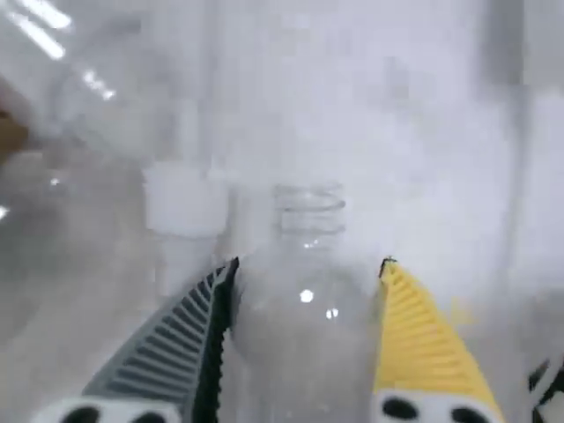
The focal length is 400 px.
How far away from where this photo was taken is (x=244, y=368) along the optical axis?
112 mm

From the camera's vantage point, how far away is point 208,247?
124 millimetres

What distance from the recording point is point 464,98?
0.118 metres

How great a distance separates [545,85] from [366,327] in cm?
8.8

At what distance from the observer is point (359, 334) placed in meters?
0.108

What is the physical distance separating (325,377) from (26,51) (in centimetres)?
12.5

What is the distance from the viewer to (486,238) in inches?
4.91

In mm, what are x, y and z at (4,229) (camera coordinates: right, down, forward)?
(-85, 5, 122)

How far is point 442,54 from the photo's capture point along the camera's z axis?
11.6cm

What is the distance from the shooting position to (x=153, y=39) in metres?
0.115

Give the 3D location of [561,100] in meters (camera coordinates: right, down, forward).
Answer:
(0.083, -0.033, 0.118)

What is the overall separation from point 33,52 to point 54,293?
7.2cm

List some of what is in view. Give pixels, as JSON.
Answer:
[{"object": "clear bottle", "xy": [304, 330]}]

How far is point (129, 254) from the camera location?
0.124 metres

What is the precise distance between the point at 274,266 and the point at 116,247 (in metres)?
0.050
